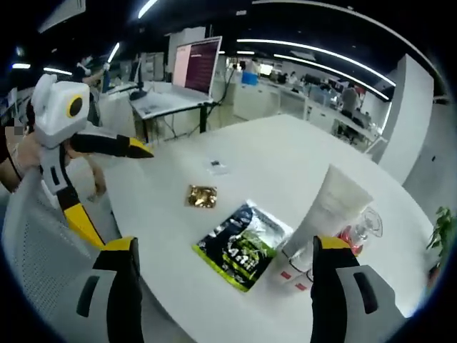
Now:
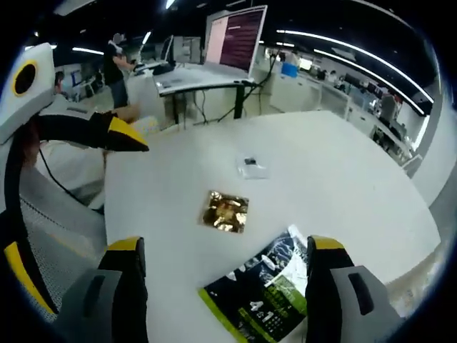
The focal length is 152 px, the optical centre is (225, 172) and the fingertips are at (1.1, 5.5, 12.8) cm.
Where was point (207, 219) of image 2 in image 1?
[190, 202]
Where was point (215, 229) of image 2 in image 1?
[195, 207]
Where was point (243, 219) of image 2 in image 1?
[214, 199]
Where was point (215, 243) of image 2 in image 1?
[197, 215]
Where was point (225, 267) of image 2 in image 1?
[206, 229]
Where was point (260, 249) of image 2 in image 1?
[228, 215]
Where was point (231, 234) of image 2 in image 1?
[207, 209]
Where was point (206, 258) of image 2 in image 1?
[193, 225]
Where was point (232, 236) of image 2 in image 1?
[208, 210]
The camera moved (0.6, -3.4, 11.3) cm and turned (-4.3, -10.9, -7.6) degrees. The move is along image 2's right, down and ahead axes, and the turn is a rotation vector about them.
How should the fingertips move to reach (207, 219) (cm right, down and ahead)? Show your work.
Same point in image 1: (190, 202)
Lens distortion: small
Corrected for the turn = (190, 202) rotated by (4.3, 10.9, 7.6) degrees = (217, 187)
Shift in y = 187 - 219 = -32 px
Pixels from centre = 187 - 172 = 15 px
Depth = (focal length × move down - pixels from centre × move ahead) / shift = (152 × (-3.4) - 15 × 11.3) / (-32) = (-516.8 - 169.5) / (-32) = -686.3 / (-32) = 21.4 cm
Right of the camera ≈ -2.7 cm
Down from the camera ≈ 6.9 cm
Offset = (right, down, depth) - fingertips = (-2.7, 6.9, 21.4) - (1.1, 5.5, 12.8) = (-3.8, 1.4, 8.6) cm
Between the fingers? no
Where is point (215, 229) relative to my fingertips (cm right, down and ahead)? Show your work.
Same point in image 1: (195, 207)
Lens distortion: small
Corrected for the turn = (195, 207) rotated by (4.3, 10.9, 7.6) degrees = (221, 192)
Shift in y = 192 - 229 = -37 px
Pixels from centre = 192 - 172 = 20 px
Depth = (focal length × move down - pixels from centre × move ahead) / shift = (152 × (-3.4) - 20 × 11.3) / (-37) = (-516.8 - 226) / (-37) = -742.8 / (-37) = 20.1 cm
Right of the camera ≈ -1.5 cm
Down from the camera ≈ 7.8 cm
Offset = (right, down, depth) - fingertips = (-1.5, 7.8, 20.1) - (1.1, 5.5, 12.8) = (-2.6, 2.3, 7.3) cm
Between the fingers? no
